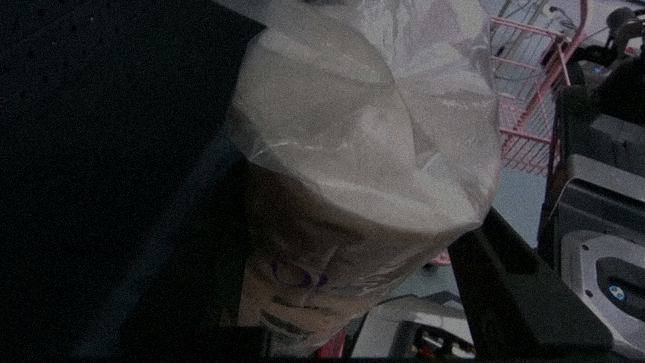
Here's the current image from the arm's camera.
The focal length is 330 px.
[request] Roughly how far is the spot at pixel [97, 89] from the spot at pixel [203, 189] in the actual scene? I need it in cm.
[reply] 15.7 centimeters.
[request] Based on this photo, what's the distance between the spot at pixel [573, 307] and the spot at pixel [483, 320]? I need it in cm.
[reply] 2.4 centimeters.
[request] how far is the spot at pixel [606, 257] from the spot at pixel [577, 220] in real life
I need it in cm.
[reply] 5.3 centimeters.
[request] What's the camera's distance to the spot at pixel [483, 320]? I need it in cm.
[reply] 9.7 centimeters.
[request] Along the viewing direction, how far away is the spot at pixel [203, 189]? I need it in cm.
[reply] 27.1 centimeters.
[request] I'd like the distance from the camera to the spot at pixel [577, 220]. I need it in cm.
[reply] 39.9 centimeters.
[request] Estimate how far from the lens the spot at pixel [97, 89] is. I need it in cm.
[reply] 31.1 centimeters.
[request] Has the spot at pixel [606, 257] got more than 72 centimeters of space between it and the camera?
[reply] No.
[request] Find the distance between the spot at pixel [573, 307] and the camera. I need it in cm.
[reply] 8.0 centimeters.
